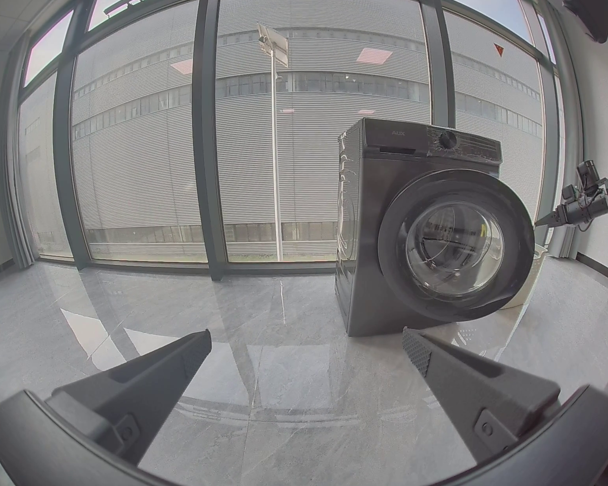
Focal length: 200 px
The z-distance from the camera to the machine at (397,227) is 61cm.
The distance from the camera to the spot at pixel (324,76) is 98cm.
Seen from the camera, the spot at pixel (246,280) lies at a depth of 129cm.
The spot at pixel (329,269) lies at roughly 136cm from the camera.
